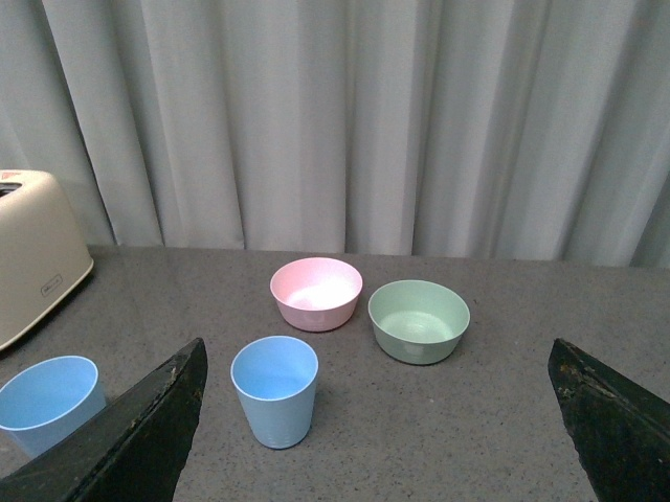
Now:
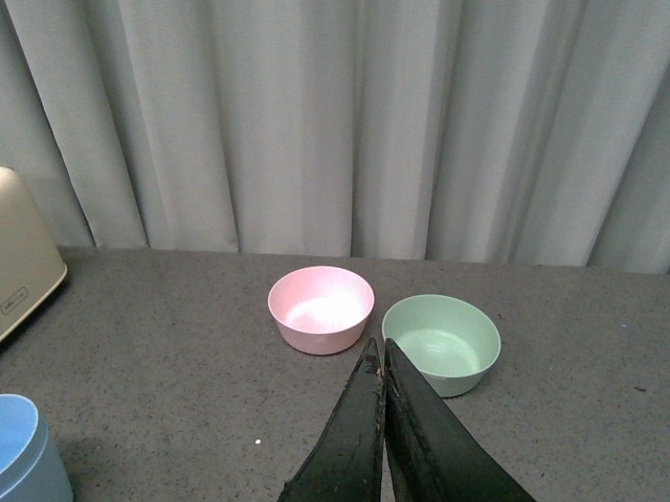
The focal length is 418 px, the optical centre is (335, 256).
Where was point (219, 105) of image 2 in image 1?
[228, 118]
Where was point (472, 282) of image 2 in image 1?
[453, 274]
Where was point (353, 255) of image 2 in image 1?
[347, 252]
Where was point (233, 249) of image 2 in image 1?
[240, 246]
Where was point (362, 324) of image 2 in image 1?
[352, 304]
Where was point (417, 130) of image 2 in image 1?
[400, 138]
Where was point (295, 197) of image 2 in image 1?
[295, 198]
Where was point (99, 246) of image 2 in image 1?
[120, 244]
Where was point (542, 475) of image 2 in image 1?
[501, 423]
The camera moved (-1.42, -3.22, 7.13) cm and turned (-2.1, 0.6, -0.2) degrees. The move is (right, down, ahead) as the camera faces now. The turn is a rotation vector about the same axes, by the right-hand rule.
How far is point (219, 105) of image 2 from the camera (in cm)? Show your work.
Match in image 1: (228, 118)
Lens distortion: small
With the camera's turn undone = (228, 118) rotated by (2.1, -0.6, 0.2) degrees = (222, 100)
Parallax in y = 100 - 105 = -5 px, too small to triangulate
Depth ≈ 53.0 cm
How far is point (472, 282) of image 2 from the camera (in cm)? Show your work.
Match in image 1: (453, 274)
Lens distortion: small
With the camera's turn undone = (453, 274) rotated by (2.1, -0.6, 0.2) degrees = (448, 259)
Parallax in x = 448 - 472 = -24 px
Pixels from centre = 448 - 335 = 113 px
Depth = (focal length * move right - pixels from centre * move ahead) / parallax = (418 * (-1.42) - 113 * 7.13) / (-24) = (-593.56 - 805.69) / (-24) = -1399.25 / (-24) = 58.3 cm
